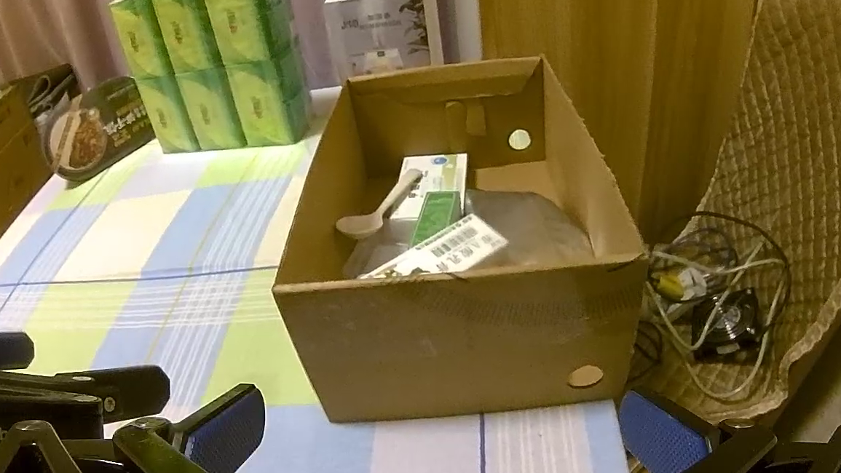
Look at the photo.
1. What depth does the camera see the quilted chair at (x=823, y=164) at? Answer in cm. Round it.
58 cm
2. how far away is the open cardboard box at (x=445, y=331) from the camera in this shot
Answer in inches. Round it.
12 in
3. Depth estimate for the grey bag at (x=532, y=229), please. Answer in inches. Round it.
16 in
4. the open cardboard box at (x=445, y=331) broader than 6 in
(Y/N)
Y
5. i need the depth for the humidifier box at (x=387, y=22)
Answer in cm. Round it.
66 cm
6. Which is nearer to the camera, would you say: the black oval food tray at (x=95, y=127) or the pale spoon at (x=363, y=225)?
the pale spoon
